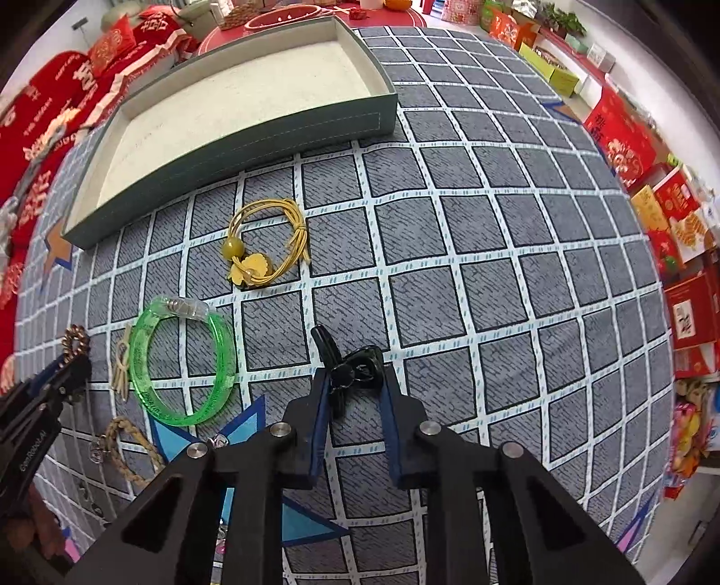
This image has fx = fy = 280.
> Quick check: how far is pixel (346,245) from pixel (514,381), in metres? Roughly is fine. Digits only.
0.12
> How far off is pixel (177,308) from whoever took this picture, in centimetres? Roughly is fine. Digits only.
14
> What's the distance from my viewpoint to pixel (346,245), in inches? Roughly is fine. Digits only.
6
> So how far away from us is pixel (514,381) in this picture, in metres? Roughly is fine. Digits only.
0.13
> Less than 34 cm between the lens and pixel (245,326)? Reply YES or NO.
YES
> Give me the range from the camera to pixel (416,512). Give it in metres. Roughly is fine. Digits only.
0.12
